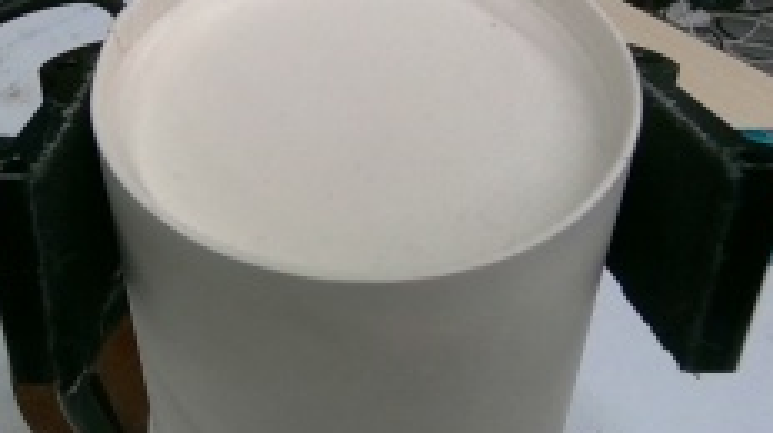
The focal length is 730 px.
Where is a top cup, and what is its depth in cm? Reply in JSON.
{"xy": [361, 214], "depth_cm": 7.3}
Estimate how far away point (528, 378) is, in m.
0.080
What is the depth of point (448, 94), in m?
0.084
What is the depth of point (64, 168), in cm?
7.9
